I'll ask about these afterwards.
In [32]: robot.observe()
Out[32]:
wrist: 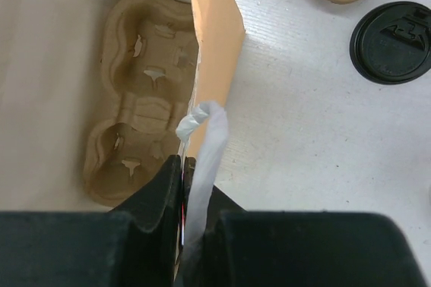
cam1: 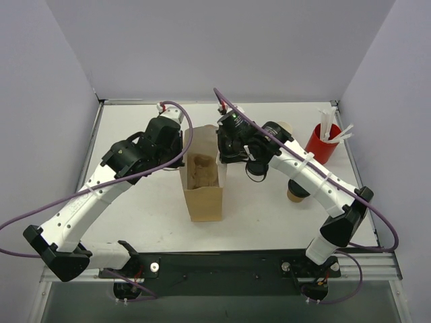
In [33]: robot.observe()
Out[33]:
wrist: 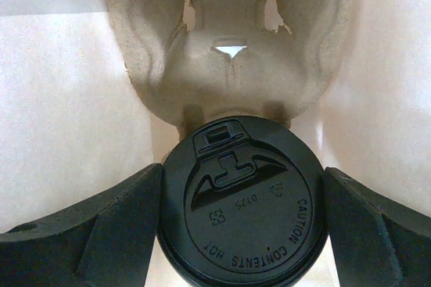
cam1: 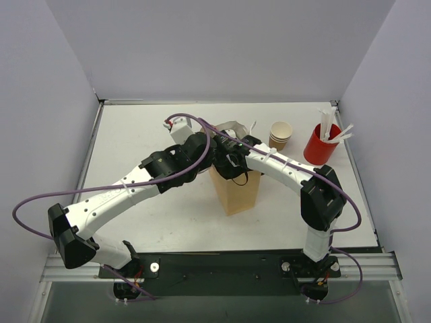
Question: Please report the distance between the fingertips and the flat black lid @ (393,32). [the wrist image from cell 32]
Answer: 309 millimeters

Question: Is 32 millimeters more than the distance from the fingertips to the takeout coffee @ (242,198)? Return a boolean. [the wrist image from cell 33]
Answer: True

